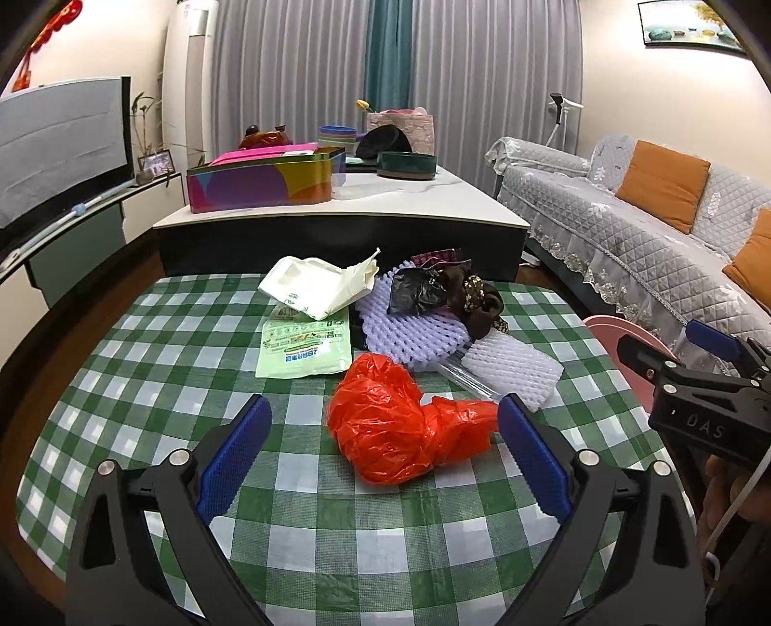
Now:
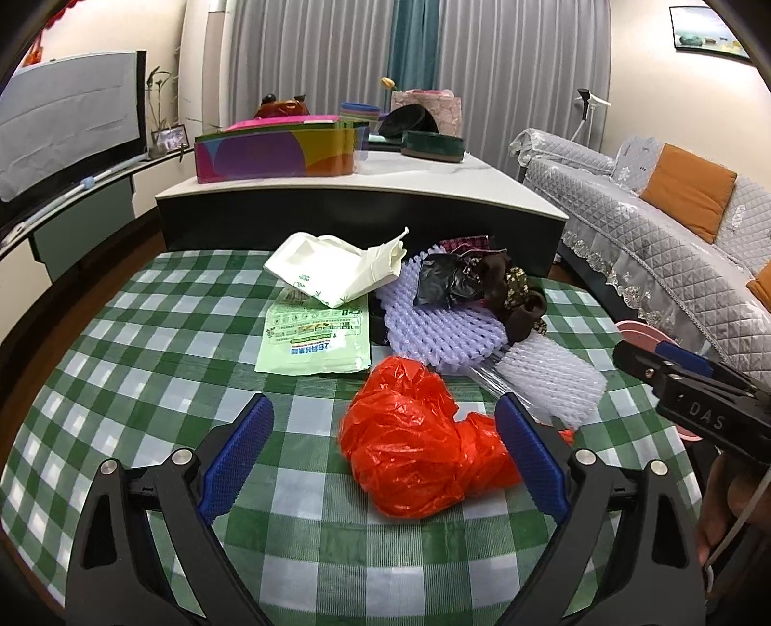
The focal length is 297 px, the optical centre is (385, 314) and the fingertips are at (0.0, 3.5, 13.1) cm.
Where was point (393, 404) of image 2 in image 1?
[366, 387]
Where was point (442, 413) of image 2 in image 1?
[407, 395]
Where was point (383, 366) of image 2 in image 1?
[358, 360]
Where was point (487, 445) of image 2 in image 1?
[446, 420]
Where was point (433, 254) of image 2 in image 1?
[403, 269]
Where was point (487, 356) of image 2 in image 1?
[452, 352]
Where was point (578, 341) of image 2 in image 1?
[542, 336]
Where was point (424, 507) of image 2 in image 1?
[399, 472]
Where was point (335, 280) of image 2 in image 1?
[320, 296]
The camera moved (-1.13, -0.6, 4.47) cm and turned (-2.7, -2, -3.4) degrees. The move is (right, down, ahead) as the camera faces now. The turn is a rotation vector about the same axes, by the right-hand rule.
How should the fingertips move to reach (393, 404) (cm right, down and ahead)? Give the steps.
In image 1: (366, 387)
Lens distortion: small
Corrected for the turn = (366, 387) rotated by (2.7, 2, 3.4) degrees = (373, 371)
Disparity in y = 371 - 404 = -33 px
Pixels from centre = 371 - 314 = 57 px
Depth = (focal length * move down - pixels from centre * move ahead) / disparity = (297 * (-0.6) - 57 * 4.47) / (-33) = (-178.2 - 254.79) / (-33) = -432.99 / (-33) = 13.1 cm
Right of the camera = (x - centre x) * depth / focal length = (393 - 385) * 13.1 / 297 = 0.4 cm
Down from the camera = (y - centre y) * depth / focal length = (404 - 314) * 13.1 / 297 = 4.0 cm
From the fingertips = (right, down, depth) - fingertips = (0.4, 4.0, 13.1) - (0.0, 3.5, 13.1) = (0.4, 0.5, 0.0) cm
Is that point where the fingertips would close? yes
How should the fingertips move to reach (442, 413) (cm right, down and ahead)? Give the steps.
In image 1: (407, 395)
Lens distortion: too large to triangulate
Depth by eye ~ 14.9 cm
Right of the camera ~ 3.0 cm
Down from the camera ~ 5.3 cm
From the fingertips = (right, down, depth) - fingertips = (3.0, 5.3, 14.9) - (0.0, 3.5, 13.1) = (3.0, 1.8, 1.8) cm
Is that point where the fingertips would close? no
